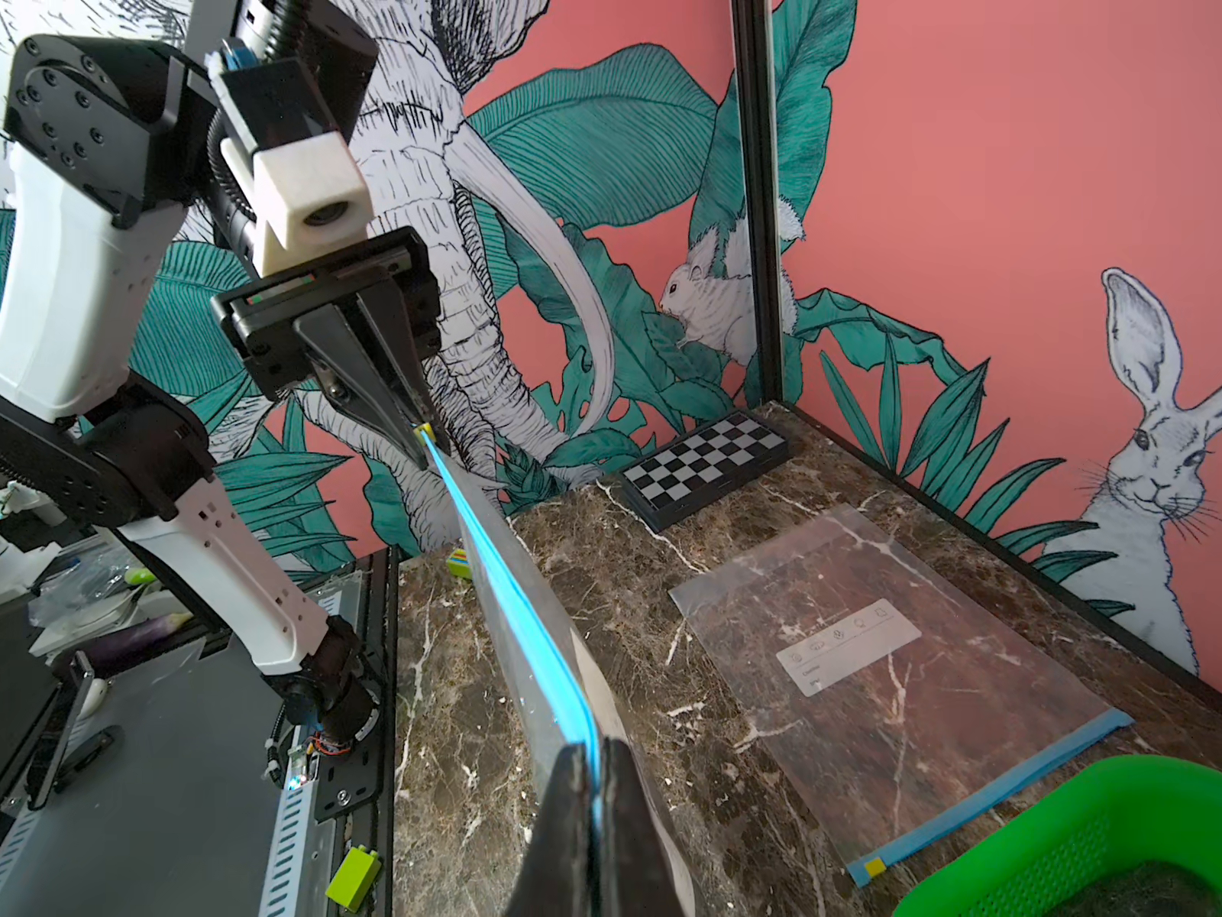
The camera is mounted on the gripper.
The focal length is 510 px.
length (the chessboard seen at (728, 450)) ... 0.248 meters
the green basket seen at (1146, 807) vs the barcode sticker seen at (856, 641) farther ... the barcode sticker
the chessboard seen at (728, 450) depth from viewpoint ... 0.781 meters
